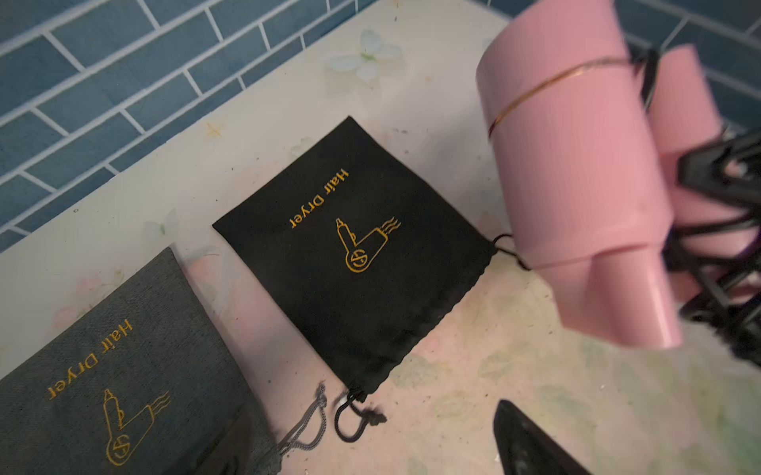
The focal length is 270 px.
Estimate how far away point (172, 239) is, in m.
0.32
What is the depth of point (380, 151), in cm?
34.4
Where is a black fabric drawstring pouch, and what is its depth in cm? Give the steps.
Position in the image: (358, 248)
Edge pixels: (282, 171), (417, 341)
Span in the image = sqrt((417 - 282)**2 + (341 - 171)**2) = 217 px
Real span ~ 24.9 cm
Distance = focal length * real span / span in the image = 270 * 24.9 / 217 = 31.0 cm
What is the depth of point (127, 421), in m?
0.24
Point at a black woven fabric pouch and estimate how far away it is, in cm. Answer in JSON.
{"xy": [130, 398], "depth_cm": 24.5}
